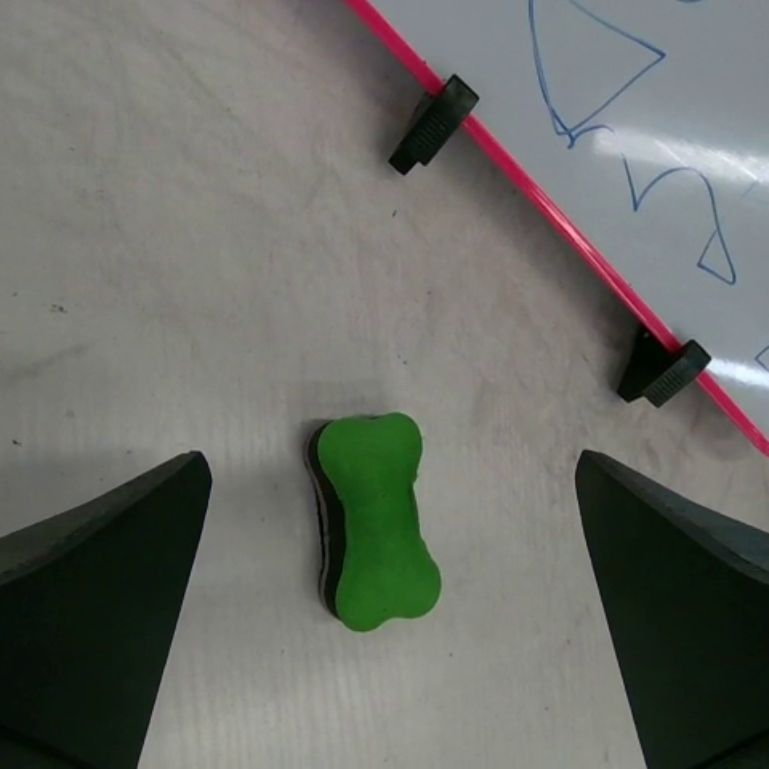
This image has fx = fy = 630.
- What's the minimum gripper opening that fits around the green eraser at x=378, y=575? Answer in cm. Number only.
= 3.5
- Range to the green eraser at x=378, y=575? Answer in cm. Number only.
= 21.3
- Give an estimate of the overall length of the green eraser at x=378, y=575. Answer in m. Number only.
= 0.070
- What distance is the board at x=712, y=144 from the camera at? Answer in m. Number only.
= 0.241
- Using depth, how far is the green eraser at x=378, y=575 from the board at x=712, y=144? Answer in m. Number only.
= 0.206
